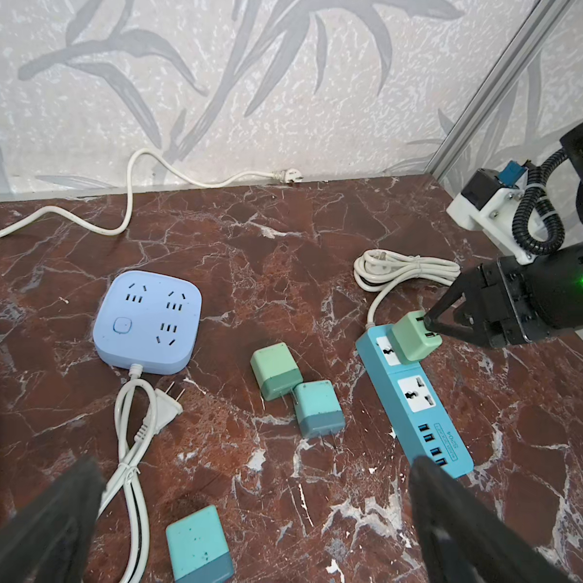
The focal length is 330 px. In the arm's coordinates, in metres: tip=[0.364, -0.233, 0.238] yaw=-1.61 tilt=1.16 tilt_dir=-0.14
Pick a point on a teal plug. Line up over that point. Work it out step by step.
Teal plug: pixel (199, 553)
Spot straight below the gripper: (191, 539)
Gap right in the image ≈ 0.007 m
Gap up in the image ≈ -0.008 m
Image right, in the arm's axes = (cos(yaw), sin(yaw)) = (cos(-1.61), sin(-1.61)) = (-0.039, -0.999)
Image up, in the arm's axes = (-sin(yaw), cos(yaw)) = (0.999, -0.039)
Move = gap right * image right + gap up * image up = 0.007 * (-0.039, -0.999) + (-0.008) * (0.999, -0.039) = (-0.008, -0.007) m
New position = tip + move = (0.364, -0.233) + (-0.008, -0.007) = (0.356, -0.240) m
Distance to move = sqrt((-0.008)^2 + (-0.007)^2) = 0.011 m
Lined up already (within 0.02 m)? 0.011 < 0.02, so yes
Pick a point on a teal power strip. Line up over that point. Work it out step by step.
Teal power strip: pixel (426, 434)
Spot straight below the gripper: (191, 539)
Gap right in the image ≈ 0.228 m
Gap up in the image ≈ 0.084 m
Image right, in the arm's axes = (cos(yaw), sin(yaw)) = (cos(-1.61), sin(-1.61)) = (-0.039, -0.999)
Image up, in the arm's axes = (-sin(yaw), cos(yaw)) = (0.999, -0.039)
Move = gap right * image right + gap up * image up = 0.228 * (-0.039, -0.999) + 0.084 * (0.999, -0.039) = (0.075, -0.231) m
New position = tip + move = (0.364, -0.233) + (0.075, -0.231) = (0.439, -0.464) m
Distance to move = sqrt(0.075^2 + (-0.231)^2) = 0.243 m
Lined up already (within 0.02 m)? 0.243 >= 0.02, so no
